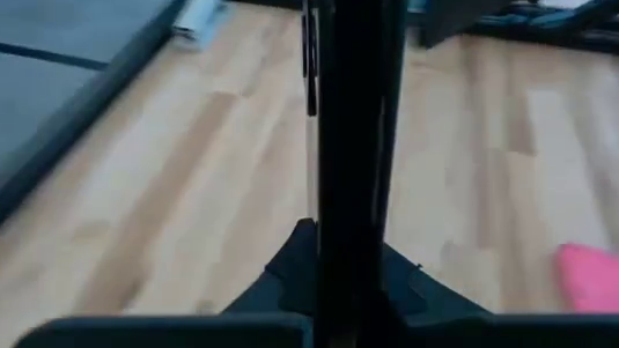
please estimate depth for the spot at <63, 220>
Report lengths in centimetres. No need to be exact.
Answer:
31
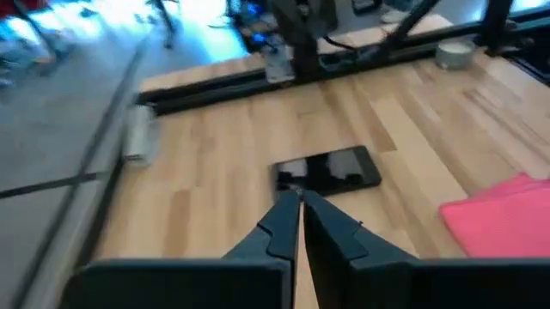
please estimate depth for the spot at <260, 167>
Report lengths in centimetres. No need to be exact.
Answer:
43
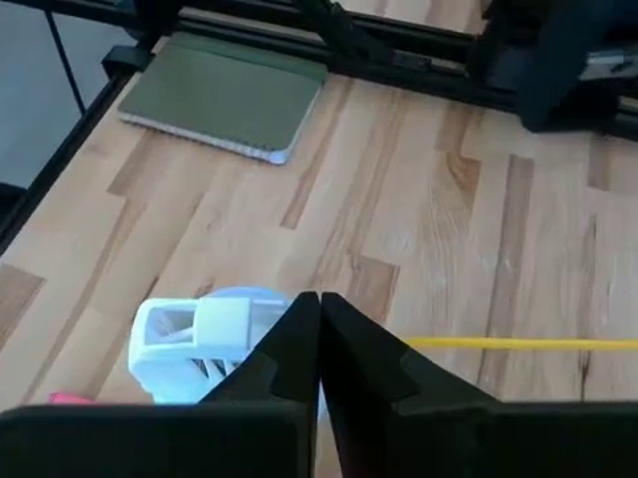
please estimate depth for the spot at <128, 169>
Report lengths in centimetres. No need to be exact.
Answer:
38
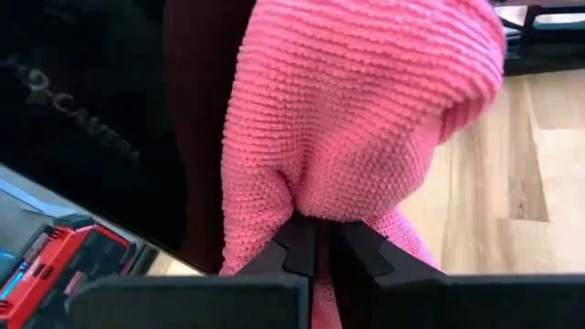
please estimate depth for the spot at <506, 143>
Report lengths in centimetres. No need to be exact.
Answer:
32
